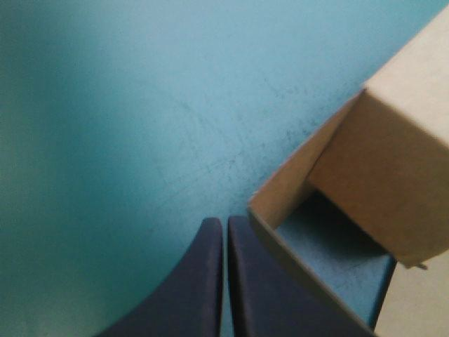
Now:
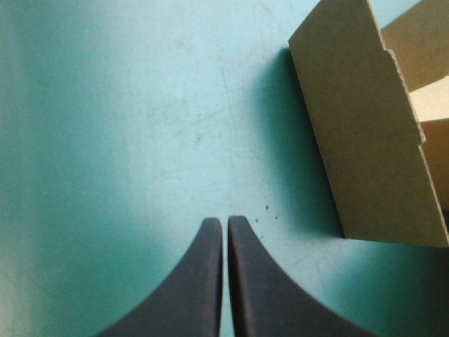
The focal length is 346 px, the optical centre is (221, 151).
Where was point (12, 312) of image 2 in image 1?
out of view
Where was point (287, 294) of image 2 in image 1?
on the gripper
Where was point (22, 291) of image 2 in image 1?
out of view
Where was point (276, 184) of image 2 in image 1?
hidden
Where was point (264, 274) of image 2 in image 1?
on the gripper
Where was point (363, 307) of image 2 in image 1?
out of view
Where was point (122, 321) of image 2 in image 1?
on the gripper
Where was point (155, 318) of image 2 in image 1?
on the gripper
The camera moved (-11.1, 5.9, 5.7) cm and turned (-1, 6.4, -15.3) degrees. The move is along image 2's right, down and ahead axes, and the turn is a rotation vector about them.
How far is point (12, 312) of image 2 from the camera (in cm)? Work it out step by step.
Same point in image 1: out of view, so can't triangulate
Depth by eye: about 22.2 cm
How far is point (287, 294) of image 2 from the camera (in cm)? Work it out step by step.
Same point in image 1: it moves with the camera, so can't triangulate
Depth by eye: about 7.2 cm
